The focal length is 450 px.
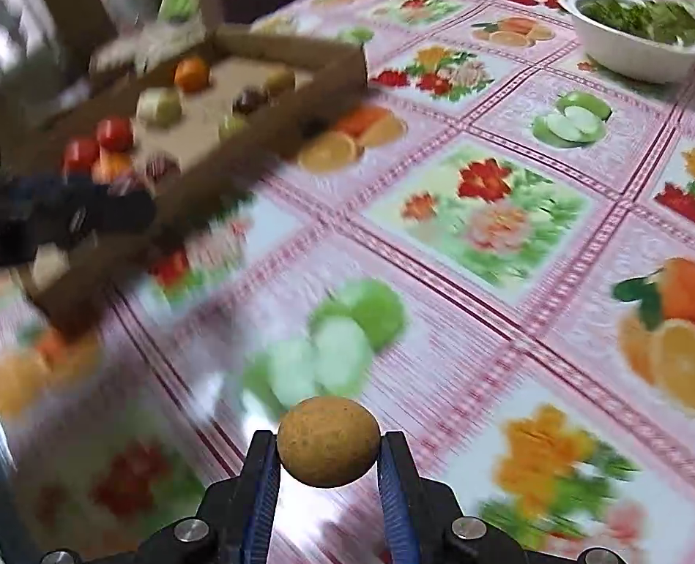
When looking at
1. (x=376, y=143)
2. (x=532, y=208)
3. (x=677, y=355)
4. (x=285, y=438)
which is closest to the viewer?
(x=285, y=438)

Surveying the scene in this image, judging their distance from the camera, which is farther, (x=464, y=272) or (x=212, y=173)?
(x=212, y=173)

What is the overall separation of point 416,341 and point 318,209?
0.106 meters

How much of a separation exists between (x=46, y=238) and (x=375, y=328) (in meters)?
0.142

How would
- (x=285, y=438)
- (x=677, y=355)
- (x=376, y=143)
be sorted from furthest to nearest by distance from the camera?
1. (x=376, y=143)
2. (x=677, y=355)
3. (x=285, y=438)

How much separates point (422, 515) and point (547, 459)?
95 mm

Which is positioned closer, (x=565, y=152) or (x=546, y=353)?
(x=546, y=353)

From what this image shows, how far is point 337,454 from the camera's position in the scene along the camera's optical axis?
10.7 centimetres

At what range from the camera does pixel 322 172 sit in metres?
0.281

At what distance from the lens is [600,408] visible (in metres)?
0.158

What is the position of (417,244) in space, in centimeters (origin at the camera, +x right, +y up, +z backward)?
(3.6, 1.9, -23.0)

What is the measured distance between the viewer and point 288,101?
0.285 m

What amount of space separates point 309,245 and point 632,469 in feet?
0.623

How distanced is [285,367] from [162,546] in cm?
13.0

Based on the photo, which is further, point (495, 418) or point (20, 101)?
point (20, 101)

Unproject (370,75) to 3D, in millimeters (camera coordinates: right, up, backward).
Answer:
(21, 178, -359)

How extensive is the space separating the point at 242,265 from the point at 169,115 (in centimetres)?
19.9

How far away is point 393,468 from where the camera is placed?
98mm

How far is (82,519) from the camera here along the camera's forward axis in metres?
0.150

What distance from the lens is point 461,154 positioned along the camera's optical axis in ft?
0.893

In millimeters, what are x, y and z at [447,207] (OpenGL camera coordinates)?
(55, 42, -244)

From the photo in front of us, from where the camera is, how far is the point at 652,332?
17.4 cm

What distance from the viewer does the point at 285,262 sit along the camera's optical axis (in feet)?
0.775
